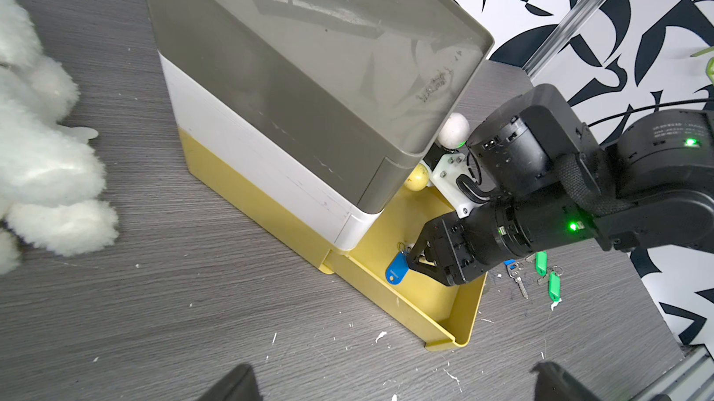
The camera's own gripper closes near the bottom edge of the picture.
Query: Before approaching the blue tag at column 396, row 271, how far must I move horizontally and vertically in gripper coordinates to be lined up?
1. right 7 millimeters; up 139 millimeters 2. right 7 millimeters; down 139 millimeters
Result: 2
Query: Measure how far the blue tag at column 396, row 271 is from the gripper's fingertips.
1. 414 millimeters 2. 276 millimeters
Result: 2
